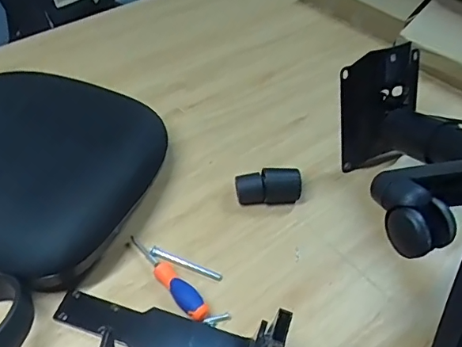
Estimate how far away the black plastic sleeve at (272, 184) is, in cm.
82.7
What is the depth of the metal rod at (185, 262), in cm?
75.8
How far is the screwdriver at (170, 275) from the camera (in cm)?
72.5
